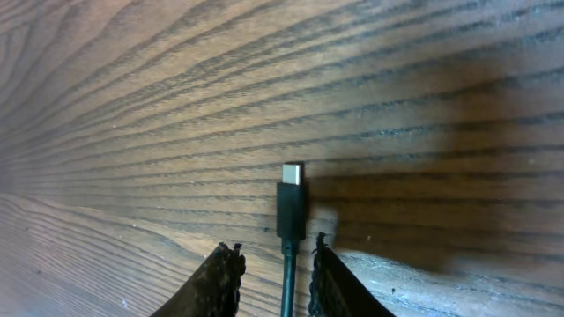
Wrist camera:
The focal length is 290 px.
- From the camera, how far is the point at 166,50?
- The camera is 12.7 centimetres from the point at 166,50.
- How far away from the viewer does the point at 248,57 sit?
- Maybe 10.8 centimetres.
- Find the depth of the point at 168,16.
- The depth is 12.2 centimetres.
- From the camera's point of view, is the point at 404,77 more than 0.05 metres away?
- Yes.
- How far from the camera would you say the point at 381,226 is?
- I'd estimate 9.7 centimetres.
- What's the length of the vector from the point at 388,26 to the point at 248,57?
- My estimate is 5.0 centimetres.
